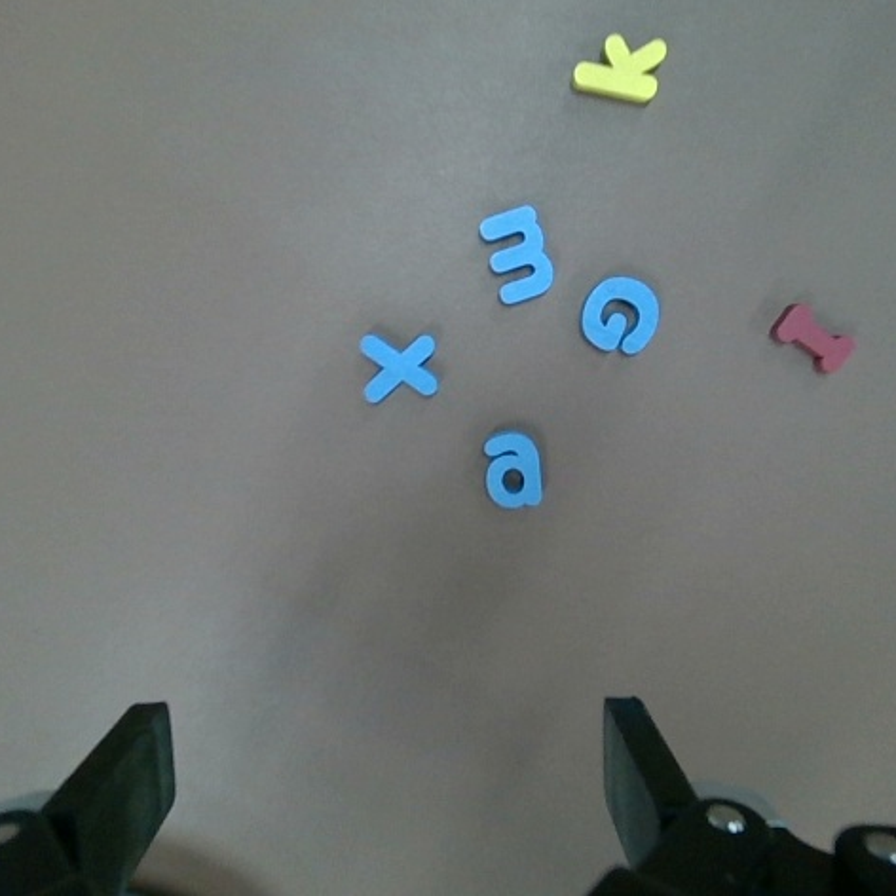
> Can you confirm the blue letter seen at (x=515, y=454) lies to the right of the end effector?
Yes.
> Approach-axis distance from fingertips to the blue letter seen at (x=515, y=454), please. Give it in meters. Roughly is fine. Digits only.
0.16
